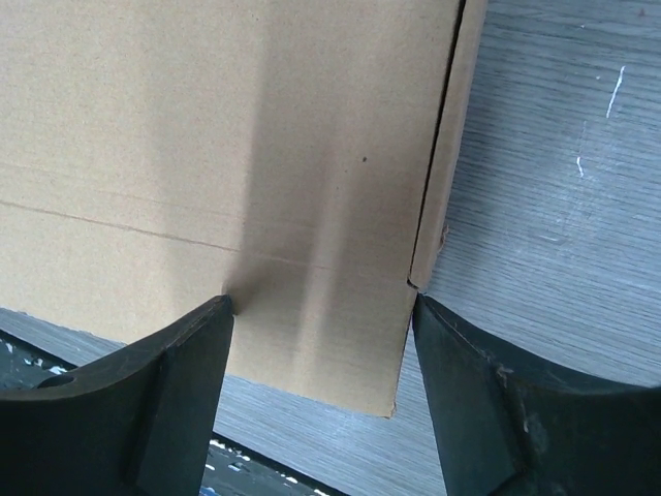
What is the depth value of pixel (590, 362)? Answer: 181 mm
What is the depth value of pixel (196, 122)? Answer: 128 mm
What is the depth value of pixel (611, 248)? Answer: 160 mm
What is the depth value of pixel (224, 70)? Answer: 120 mm
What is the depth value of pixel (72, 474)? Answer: 62 mm
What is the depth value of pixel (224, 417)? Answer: 281 mm
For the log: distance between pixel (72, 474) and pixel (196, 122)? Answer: 100 mm
